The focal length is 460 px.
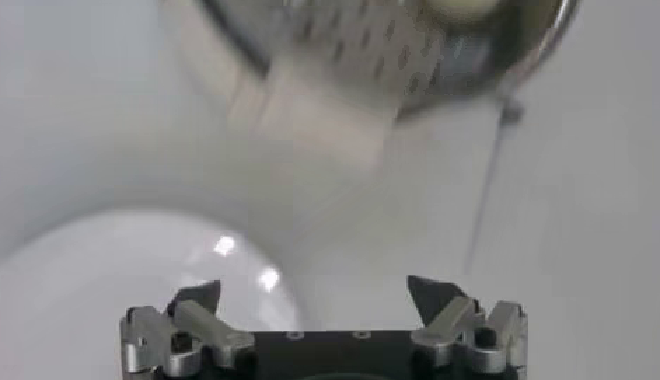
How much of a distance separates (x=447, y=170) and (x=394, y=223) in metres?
0.10

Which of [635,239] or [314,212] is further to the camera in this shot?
[635,239]

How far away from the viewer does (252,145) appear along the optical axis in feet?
1.48

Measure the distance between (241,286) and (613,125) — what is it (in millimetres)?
567

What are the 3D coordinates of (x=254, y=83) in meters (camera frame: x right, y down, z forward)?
(-0.051, -0.071, 0.305)

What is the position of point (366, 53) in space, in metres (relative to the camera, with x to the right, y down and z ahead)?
(0.026, -0.098, 0.335)

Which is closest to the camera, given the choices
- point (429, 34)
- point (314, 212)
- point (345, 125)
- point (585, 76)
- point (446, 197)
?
point (345, 125)

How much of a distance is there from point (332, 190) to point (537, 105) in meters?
0.31

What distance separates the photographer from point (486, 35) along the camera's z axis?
1.160 feet

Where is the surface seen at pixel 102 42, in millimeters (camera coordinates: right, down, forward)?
(-201, -130, 390)

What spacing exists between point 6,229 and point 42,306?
70 mm

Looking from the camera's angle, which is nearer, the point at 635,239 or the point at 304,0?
the point at 304,0

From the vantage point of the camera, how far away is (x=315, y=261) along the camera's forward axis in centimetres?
48.4

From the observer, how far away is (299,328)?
0.45m

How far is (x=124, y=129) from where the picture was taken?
39.9 centimetres

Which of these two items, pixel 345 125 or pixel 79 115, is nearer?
pixel 345 125

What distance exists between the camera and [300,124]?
0.867 feet

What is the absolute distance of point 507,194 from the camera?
1.936ft

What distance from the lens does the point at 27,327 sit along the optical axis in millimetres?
362

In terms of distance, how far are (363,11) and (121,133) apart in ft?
0.77

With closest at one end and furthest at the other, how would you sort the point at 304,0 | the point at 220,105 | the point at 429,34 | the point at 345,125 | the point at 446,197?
the point at 345,125
the point at 304,0
the point at 429,34
the point at 220,105
the point at 446,197

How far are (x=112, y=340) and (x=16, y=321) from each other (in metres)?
0.08

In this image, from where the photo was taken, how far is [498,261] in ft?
1.92
